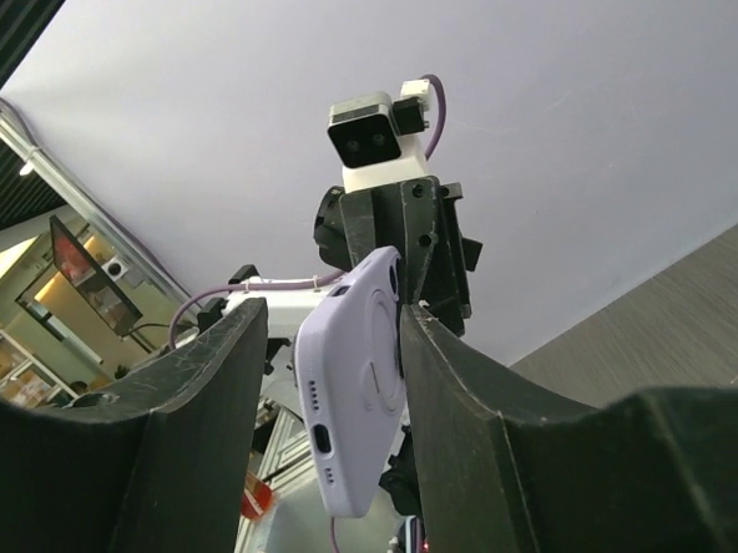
(1) What side-to-side motion aligns the claw with the lilac case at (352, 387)?
Solution: 0.007m right
